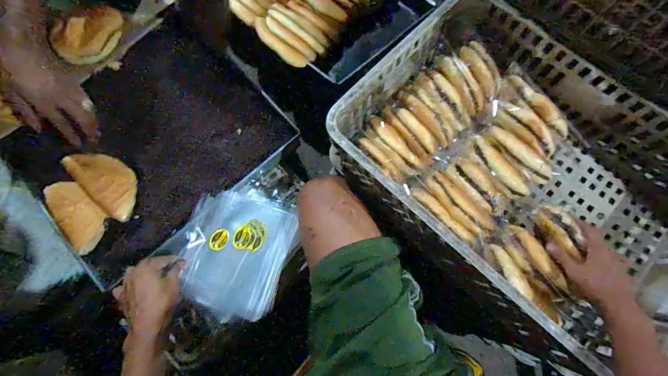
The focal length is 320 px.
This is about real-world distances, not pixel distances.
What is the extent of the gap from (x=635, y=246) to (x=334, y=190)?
0.57 metres

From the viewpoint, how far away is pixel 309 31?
0.80 meters

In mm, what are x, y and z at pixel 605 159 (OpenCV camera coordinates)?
(536, -56, 625)

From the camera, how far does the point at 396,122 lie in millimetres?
605

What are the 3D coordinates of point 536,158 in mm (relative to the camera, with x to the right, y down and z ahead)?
(375, -55, 587)

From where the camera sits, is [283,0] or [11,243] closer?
[11,243]

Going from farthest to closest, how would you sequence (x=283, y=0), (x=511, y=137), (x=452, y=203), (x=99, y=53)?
(x=283, y=0) → (x=99, y=53) → (x=511, y=137) → (x=452, y=203)

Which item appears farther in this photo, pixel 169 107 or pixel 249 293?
pixel 169 107

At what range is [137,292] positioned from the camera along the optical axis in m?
0.46

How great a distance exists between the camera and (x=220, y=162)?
67.3 cm

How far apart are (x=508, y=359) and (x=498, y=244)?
0.40 metres

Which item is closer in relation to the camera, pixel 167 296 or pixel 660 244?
pixel 167 296

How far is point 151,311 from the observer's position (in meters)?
0.46

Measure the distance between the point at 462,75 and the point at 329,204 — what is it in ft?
1.17

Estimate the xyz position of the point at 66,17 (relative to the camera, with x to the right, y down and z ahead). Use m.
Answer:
(-0.519, -0.330, 0.613)

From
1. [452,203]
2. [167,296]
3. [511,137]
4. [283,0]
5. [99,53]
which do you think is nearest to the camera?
[167,296]

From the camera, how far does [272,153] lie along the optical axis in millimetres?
631

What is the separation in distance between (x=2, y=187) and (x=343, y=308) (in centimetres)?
60.6

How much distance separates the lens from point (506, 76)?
624 millimetres

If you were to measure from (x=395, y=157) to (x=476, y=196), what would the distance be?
0.517ft

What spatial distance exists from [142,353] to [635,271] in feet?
2.69

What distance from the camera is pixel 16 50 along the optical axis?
557 mm

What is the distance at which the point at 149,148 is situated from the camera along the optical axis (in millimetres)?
617
